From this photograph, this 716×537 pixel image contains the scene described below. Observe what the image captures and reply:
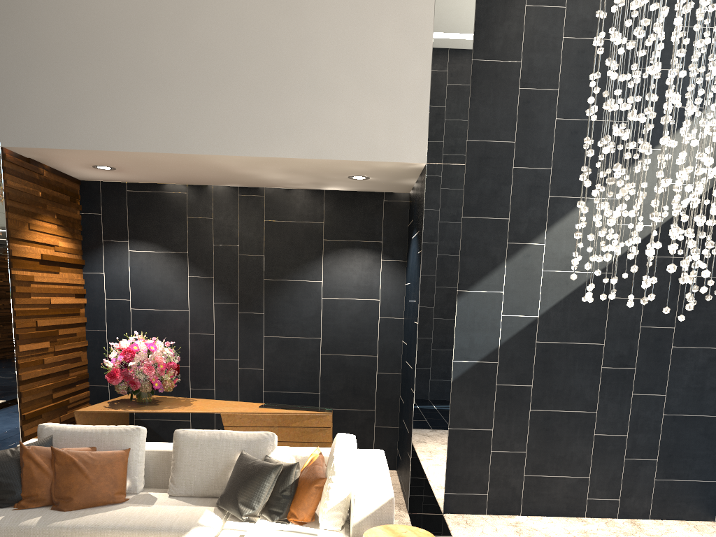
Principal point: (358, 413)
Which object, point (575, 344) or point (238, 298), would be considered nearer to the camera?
point (575, 344)

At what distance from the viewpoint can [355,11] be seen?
4.39 m

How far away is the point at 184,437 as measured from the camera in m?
4.07

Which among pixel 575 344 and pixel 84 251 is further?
pixel 84 251

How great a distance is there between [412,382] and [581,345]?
138cm

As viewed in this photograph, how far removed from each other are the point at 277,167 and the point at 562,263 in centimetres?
242

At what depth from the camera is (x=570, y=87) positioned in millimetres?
4501

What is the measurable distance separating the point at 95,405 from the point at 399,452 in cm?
289

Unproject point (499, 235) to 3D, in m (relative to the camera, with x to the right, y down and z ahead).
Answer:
(1.10, -1.39, 4.69)

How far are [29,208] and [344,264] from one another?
2.77 meters

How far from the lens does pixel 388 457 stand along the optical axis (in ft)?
20.8

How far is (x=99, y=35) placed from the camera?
4.40 meters

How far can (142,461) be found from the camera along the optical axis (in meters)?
4.10

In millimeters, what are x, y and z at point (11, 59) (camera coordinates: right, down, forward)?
(-2542, -2594, 4423)

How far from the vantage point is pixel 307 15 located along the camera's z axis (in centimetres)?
439

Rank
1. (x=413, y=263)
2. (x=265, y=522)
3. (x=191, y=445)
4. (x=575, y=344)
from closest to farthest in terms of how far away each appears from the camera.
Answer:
(x=265, y=522) < (x=191, y=445) < (x=575, y=344) < (x=413, y=263)

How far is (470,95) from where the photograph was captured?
4.50 metres

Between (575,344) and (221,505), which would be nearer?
(221,505)

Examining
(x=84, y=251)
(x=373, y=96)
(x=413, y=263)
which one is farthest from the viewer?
(x=84, y=251)

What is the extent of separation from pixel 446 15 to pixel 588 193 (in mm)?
1671

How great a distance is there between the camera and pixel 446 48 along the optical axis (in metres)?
4.44

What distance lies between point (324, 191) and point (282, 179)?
0.56 metres

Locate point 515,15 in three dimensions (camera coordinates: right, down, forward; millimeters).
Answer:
(1152, -2906, 4406)
